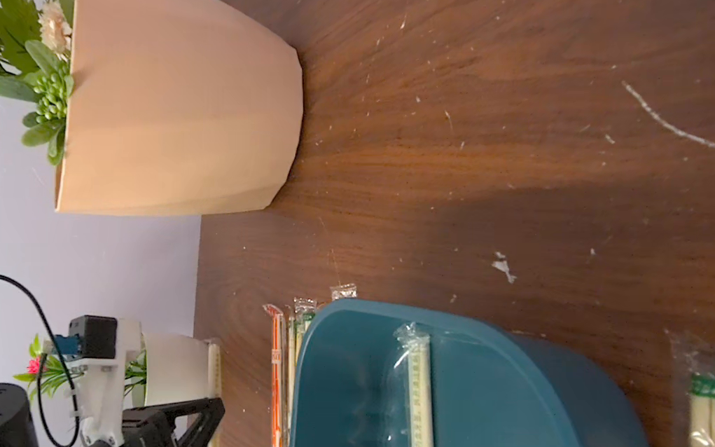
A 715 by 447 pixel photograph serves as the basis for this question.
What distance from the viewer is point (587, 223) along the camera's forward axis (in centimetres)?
21.8

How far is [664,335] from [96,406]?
1.150 feet

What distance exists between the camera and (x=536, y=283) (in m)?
0.23

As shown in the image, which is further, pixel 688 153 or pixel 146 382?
pixel 146 382

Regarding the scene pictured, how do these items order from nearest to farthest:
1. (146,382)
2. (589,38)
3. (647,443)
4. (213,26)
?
(647,443) → (589,38) → (213,26) → (146,382)

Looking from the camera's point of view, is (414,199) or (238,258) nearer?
(414,199)

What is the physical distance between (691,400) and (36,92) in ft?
1.27

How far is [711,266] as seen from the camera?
18.2cm

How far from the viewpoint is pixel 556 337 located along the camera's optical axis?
22.0cm

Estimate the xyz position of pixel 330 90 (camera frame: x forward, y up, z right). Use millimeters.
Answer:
(400, 101, -26)

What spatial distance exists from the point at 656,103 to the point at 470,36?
11.1 cm

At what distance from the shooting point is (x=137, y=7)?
0.30 meters

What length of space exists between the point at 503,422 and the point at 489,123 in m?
0.14

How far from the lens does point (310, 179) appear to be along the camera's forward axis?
16.09 inches

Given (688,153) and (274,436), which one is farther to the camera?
(274,436)

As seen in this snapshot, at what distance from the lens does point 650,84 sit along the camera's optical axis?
0.21 m

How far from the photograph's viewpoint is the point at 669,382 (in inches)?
7.28

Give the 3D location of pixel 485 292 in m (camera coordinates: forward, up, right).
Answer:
(0.253, -0.034, 0.063)

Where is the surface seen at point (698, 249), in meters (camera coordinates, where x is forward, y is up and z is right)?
(0.186, -0.010, 0.116)

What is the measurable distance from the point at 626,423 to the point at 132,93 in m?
0.31

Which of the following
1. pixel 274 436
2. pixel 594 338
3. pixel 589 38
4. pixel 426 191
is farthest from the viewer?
pixel 274 436

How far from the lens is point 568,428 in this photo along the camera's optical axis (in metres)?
0.14

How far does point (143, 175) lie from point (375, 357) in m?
0.20
